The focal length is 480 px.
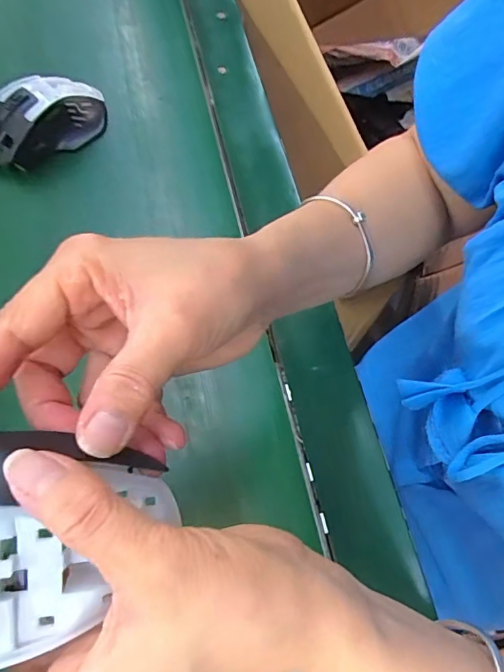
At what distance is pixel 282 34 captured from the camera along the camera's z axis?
1.863ft

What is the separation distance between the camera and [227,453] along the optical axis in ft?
1.278

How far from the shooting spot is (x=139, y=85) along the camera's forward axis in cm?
51.1

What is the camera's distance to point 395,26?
79.7cm

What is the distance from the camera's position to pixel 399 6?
763mm

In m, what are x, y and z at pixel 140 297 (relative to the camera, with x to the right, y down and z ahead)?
(-0.041, -0.013, 0.195)

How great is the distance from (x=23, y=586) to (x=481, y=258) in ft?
0.805

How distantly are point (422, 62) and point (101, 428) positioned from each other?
0.252m

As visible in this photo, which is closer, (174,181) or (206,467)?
(206,467)

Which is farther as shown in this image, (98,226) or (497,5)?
(98,226)

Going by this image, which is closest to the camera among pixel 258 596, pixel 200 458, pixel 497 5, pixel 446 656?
pixel 258 596

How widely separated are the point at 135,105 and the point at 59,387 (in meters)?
0.380

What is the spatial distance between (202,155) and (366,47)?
27.5 cm

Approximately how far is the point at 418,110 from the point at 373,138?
42.6 centimetres

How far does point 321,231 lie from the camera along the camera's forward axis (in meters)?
0.256

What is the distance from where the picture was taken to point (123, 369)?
180 mm

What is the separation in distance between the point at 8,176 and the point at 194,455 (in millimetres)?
285

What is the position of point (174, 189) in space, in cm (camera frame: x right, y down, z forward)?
(-6.4, -12.2, 44.7)

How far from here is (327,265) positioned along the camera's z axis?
0.262 m

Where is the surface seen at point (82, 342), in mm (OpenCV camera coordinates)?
(-72, 5, 220)

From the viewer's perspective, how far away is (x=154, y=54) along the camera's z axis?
531 mm

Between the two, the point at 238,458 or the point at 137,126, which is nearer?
the point at 238,458

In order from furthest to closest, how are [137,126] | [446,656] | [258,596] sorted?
1. [137,126]
2. [446,656]
3. [258,596]
